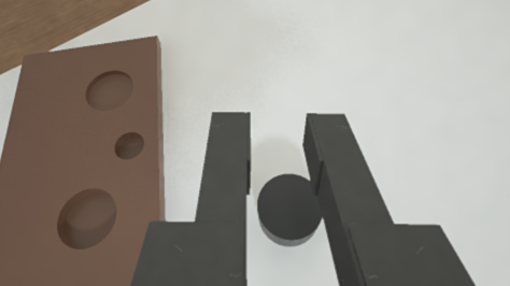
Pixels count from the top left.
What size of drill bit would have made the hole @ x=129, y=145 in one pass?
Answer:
~1.8 centimetres.
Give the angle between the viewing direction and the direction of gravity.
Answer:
~24 deg.
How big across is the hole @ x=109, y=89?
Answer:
~3.2 centimetres.
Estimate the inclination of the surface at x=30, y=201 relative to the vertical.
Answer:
~90 deg.
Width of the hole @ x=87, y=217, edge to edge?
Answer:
~3.2 centimetres.
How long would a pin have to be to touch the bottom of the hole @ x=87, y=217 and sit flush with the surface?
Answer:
~0.8 centimetres.
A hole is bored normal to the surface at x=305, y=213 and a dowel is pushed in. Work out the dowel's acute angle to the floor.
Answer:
~90 deg.
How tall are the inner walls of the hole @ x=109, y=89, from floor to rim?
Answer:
~0.4 centimetres.
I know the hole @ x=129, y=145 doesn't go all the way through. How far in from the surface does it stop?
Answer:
~0.7 centimetres.
